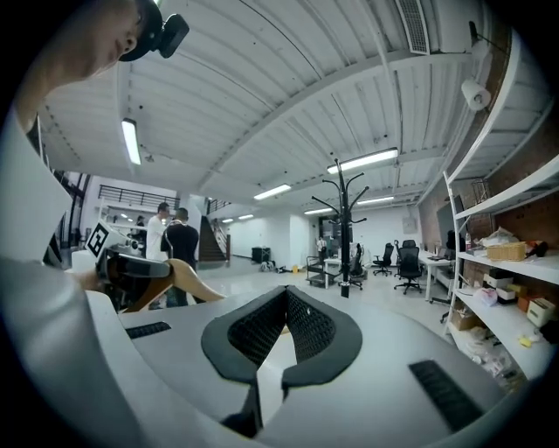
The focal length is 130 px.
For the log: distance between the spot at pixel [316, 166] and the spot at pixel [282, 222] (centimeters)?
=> 286.9 centimeters
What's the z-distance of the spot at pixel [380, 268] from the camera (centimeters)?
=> 447.7 centimeters
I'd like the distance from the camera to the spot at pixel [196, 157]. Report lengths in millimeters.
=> 2271 millimeters
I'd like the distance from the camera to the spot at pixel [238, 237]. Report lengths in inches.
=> 245.7 inches
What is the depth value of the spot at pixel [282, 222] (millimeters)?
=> 5236 millimeters
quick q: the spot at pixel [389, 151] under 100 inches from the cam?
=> yes
